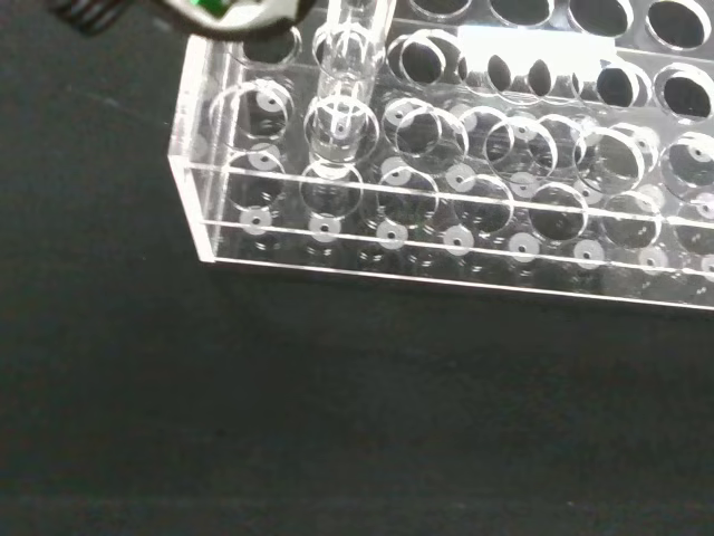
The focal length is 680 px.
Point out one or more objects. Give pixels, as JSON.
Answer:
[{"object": "clear test tube", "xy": [344, 78]}]

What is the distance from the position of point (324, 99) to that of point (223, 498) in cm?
12.5

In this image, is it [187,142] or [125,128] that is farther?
[125,128]

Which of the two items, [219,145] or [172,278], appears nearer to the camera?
[219,145]

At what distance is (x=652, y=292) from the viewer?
0.824 feet

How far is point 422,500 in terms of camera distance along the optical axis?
220mm

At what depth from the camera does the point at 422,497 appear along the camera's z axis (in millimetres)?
220

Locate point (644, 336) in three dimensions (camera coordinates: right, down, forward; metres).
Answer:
(0.103, 0.024, 0.249)

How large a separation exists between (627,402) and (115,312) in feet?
0.582

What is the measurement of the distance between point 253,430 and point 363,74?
11.6 centimetres

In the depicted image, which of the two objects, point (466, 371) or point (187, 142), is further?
point (466, 371)

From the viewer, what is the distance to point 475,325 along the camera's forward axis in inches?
9.50

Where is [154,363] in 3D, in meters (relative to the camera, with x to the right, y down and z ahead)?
(-0.067, 0.031, 0.222)

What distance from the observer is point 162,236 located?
9.33 inches

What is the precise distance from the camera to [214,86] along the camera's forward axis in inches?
7.45

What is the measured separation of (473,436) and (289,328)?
0.235 ft

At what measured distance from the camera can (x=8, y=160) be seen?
23.9 centimetres

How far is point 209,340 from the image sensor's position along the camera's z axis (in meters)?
0.227
